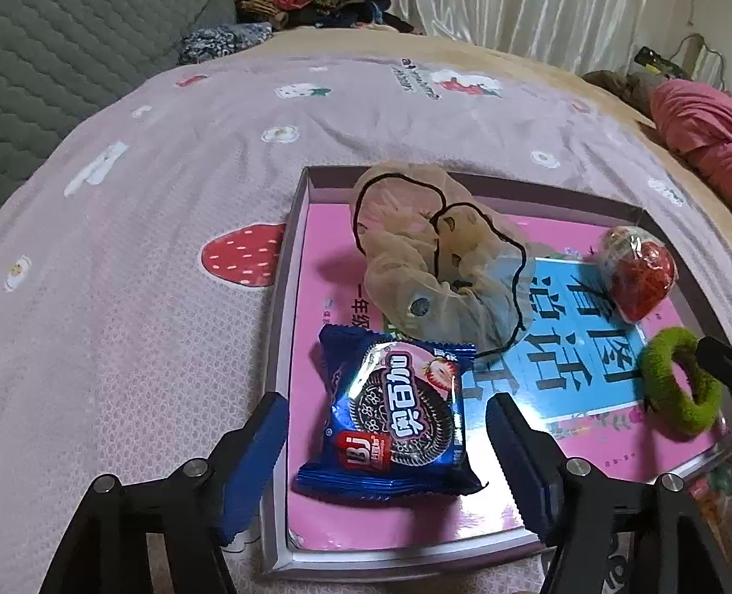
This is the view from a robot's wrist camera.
Question: Could you estimate how far the point at (189, 112) is from the camera (centimeters)? Answer in a sentence.
Answer: Seen from the camera, the point at (189, 112) lies at a depth of 34.8 cm.

Question: Could you estimate how far the point at (449, 15) is from the camera (centimeters)? Answer in a sentence.
Answer: Seen from the camera, the point at (449, 15) lies at a depth of 160.4 cm.

Question: Could you estimate how far the point at (227, 41) is from the camera (centimeters)? Answer in a sentence.
Answer: Seen from the camera, the point at (227, 41) lies at a depth of 72.2 cm.

